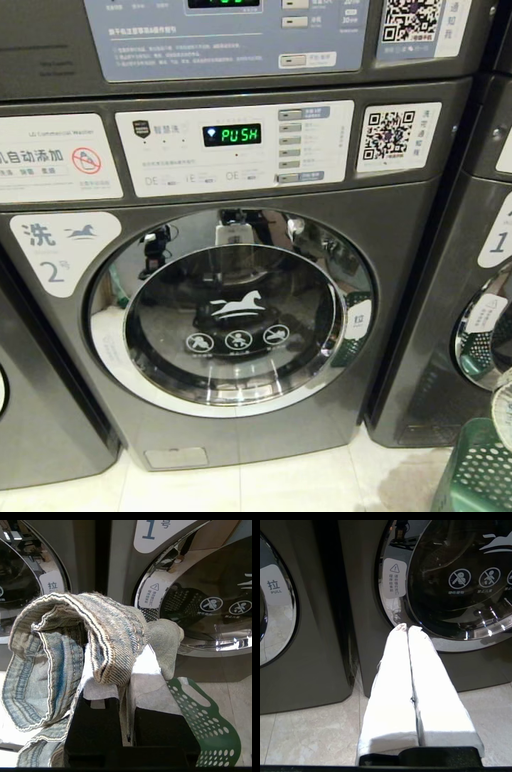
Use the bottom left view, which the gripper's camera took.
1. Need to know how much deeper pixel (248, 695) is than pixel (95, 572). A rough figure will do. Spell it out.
fifty-five centimetres
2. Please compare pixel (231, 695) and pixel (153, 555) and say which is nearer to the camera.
pixel (153, 555)
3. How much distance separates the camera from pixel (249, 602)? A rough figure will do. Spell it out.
sixty centimetres
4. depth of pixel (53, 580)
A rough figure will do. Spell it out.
fifty-three centimetres
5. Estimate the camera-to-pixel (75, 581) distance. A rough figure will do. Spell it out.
fifty-five centimetres
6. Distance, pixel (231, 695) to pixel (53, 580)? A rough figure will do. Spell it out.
ninety-four centimetres
